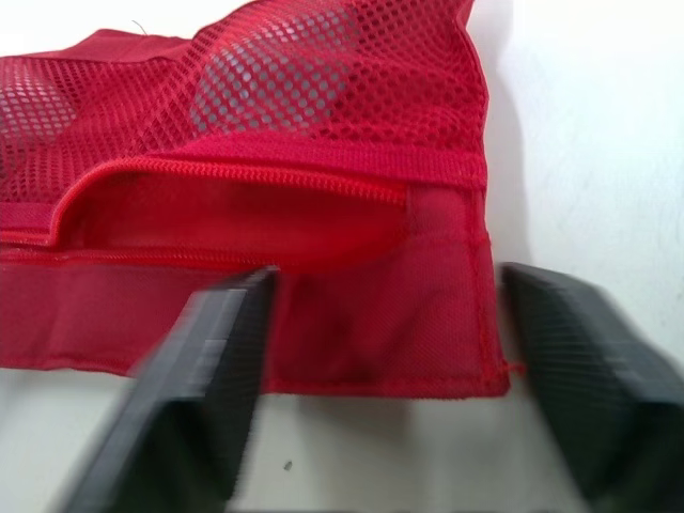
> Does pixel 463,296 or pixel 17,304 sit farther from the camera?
pixel 17,304
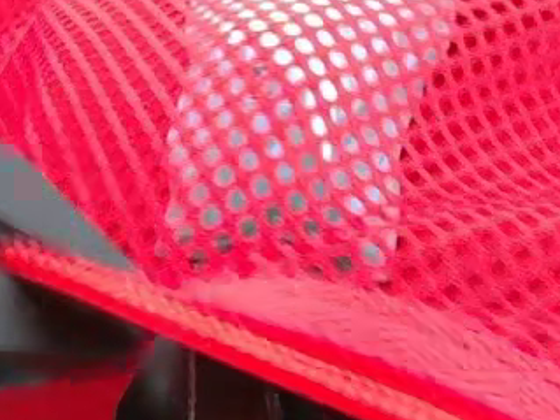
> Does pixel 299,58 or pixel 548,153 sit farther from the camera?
pixel 548,153
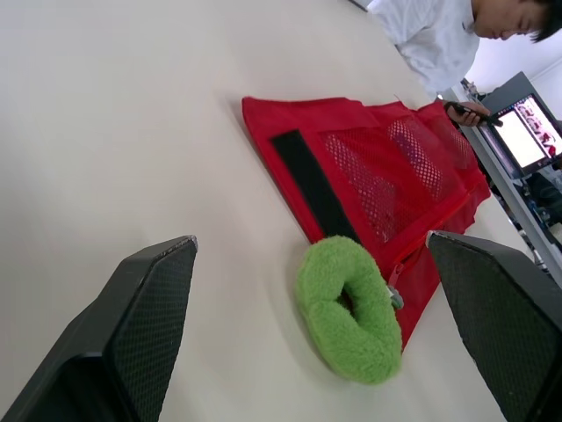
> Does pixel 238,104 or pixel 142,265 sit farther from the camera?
pixel 238,104
